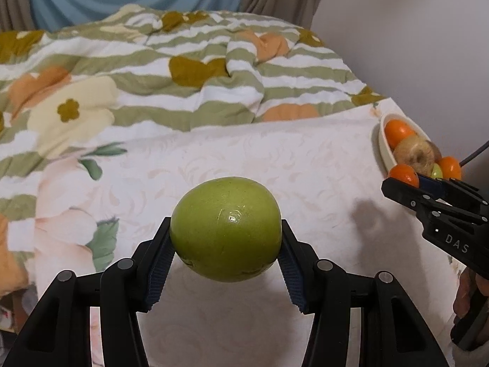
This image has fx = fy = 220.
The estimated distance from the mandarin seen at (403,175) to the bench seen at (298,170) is 4.8 inches.
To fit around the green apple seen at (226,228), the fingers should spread 2.0 inches.
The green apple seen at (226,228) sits 3.2 inches from the camera.
